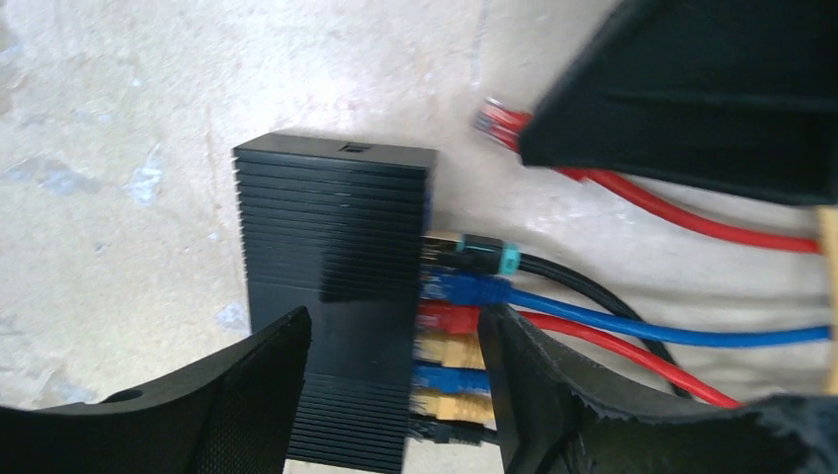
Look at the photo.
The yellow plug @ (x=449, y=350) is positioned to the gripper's right.
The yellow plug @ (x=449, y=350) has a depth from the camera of 171mm.
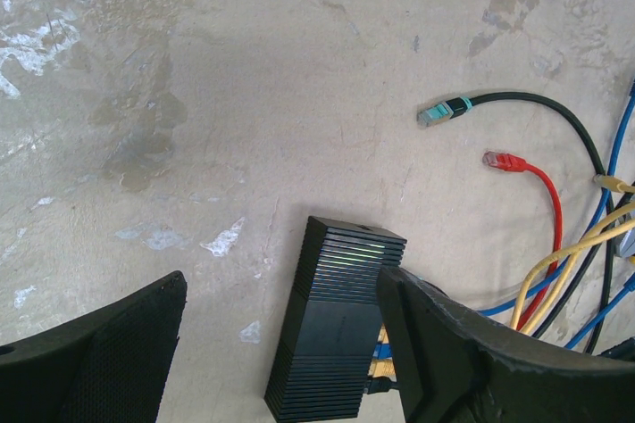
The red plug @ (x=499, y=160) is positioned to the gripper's right.
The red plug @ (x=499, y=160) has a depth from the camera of 325mm.
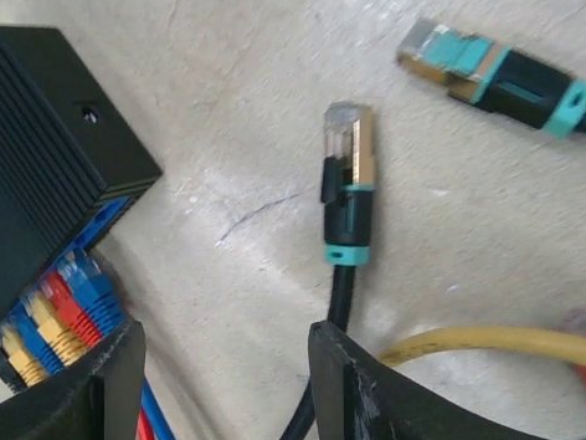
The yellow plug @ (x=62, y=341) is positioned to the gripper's left.
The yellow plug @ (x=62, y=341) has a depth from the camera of 215mm.
